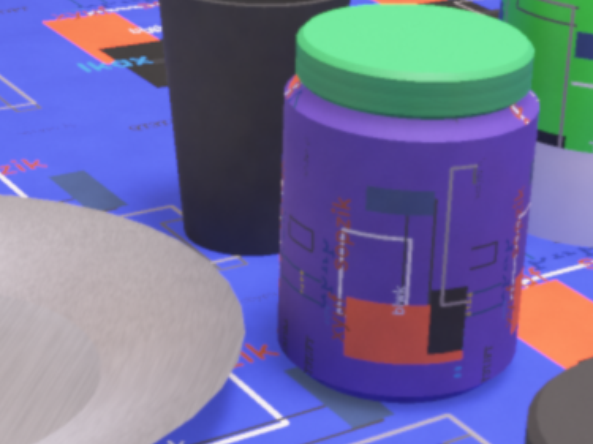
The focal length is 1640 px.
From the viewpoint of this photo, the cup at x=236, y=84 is 59.4 cm away.
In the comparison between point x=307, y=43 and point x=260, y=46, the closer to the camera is point x=307, y=43.
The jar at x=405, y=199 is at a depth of 49.7 cm.
